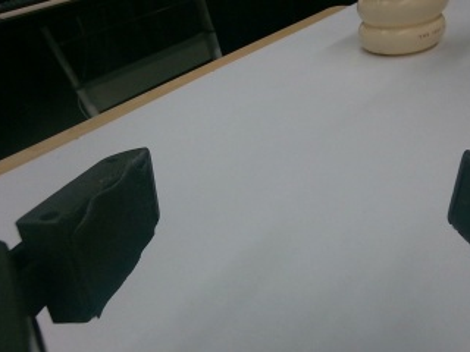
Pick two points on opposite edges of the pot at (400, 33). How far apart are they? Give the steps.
Real span ≈ 9.7 cm
Edges: (360, 27), (444, 27)
Span in pixels = 444 - 360 = 84 px
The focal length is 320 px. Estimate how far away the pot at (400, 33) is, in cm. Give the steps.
Distance from the camera = focal length * real span / span in pixels = 320 * 9.7 / 84 = 37.0 cm
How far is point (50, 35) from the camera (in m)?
1.30
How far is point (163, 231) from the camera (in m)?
0.22
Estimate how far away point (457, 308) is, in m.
0.15
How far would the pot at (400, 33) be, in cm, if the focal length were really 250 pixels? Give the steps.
Distance from the camera = focal length * real span / span in pixels = 250 * 9.7 / 84 = 28.9 cm
